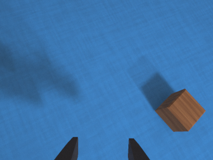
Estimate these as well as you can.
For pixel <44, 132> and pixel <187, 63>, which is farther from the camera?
pixel <187, 63>
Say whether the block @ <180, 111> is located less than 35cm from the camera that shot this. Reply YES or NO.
YES.
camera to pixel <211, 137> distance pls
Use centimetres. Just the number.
25.2
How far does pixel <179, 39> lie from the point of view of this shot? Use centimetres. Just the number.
28.7
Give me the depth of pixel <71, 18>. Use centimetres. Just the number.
26.2
